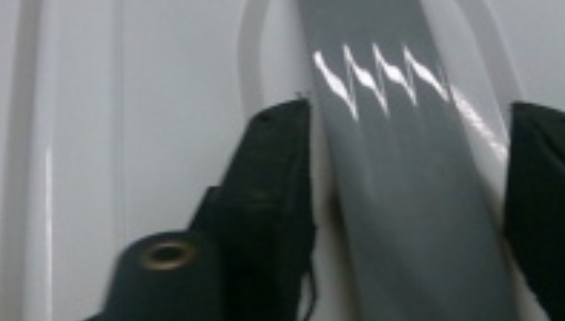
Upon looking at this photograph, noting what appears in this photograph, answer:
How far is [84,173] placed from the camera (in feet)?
0.550

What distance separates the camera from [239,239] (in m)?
0.074

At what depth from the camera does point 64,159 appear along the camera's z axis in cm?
17.0

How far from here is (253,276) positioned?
0.248 ft

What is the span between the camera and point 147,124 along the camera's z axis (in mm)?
170

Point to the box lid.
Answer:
(38, 98)

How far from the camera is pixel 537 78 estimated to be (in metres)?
0.159

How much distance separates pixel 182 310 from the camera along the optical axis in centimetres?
6.1

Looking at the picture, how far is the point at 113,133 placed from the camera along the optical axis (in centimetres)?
17.1
